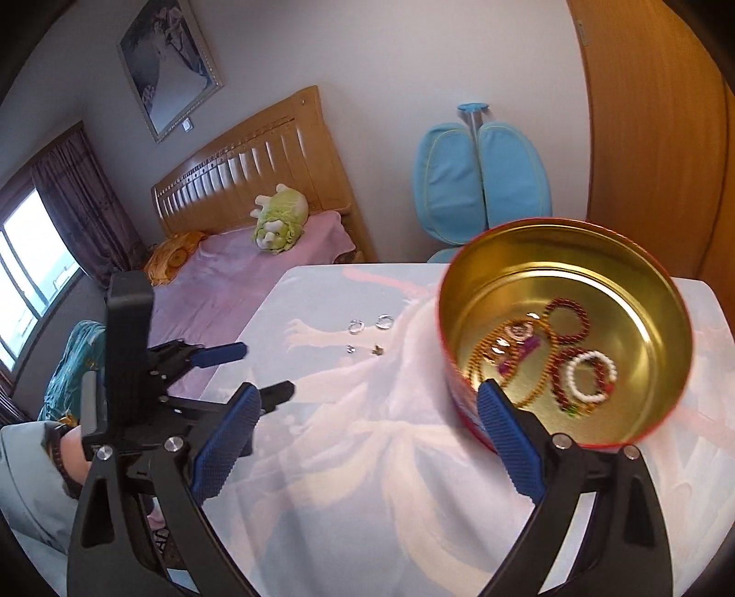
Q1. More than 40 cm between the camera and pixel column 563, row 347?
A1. No.

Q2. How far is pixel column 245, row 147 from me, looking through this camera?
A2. 117 cm.

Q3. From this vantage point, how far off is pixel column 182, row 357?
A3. 20 cm.

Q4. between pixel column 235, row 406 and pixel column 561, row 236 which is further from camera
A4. Pixel column 561, row 236.

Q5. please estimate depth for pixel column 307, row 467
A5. 25 cm.

